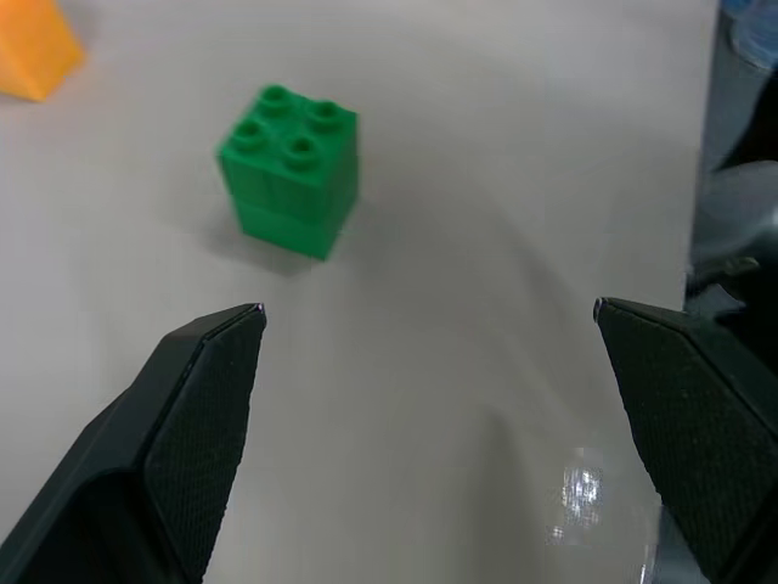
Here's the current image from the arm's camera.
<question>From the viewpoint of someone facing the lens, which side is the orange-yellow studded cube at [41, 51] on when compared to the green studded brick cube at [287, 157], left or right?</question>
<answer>right</answer>
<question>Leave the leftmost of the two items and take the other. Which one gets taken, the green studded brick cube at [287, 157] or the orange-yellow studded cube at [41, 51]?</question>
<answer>the green studded brick cube</answer>
